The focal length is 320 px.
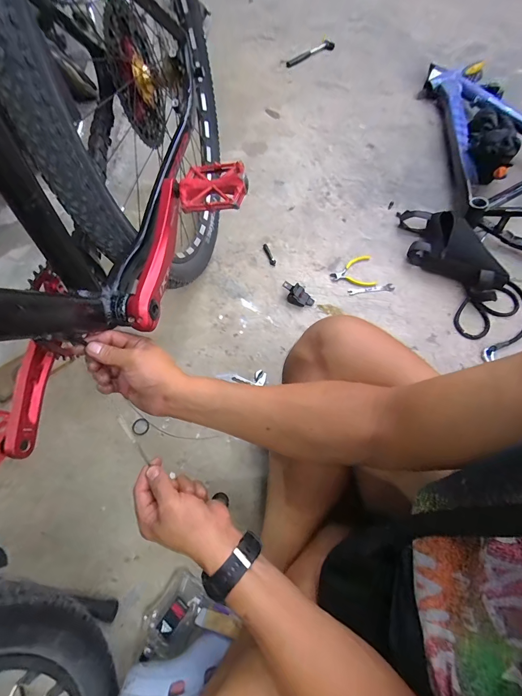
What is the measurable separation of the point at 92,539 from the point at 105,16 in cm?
83.6

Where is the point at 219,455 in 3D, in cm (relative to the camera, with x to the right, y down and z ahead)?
(-8.2, 21.1, 63.4)

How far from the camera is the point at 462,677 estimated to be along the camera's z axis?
28.9 centimetres

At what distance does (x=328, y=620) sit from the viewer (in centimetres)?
34.2

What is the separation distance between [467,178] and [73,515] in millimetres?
1301

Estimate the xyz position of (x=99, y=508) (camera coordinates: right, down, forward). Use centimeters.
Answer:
(-29.5, 29.3, 59.1)

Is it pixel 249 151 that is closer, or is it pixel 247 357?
pixel 247 357

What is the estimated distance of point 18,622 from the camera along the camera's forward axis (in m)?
0.274

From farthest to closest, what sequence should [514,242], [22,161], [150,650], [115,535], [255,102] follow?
[255,102] → [514,242] → [115,535] → [150,650] → [22,161]

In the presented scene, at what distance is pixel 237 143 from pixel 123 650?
4.136 ft

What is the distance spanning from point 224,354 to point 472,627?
56.7cm

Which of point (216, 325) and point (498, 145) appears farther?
point (498, 145)

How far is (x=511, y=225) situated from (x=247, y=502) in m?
0.977

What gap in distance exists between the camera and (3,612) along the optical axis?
25.9 cm

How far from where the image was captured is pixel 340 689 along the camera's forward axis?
296 mm

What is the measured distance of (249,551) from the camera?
0.360 m

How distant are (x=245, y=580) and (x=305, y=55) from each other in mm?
1851

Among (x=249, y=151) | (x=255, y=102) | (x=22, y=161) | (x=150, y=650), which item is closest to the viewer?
(x=22, y=161)

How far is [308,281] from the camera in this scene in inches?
32.11

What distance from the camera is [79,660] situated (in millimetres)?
362

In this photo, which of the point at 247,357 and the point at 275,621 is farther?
the point at 247,357

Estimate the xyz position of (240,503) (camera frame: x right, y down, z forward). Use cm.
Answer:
(-3.8, 28.8, 60.2)

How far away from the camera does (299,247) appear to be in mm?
865
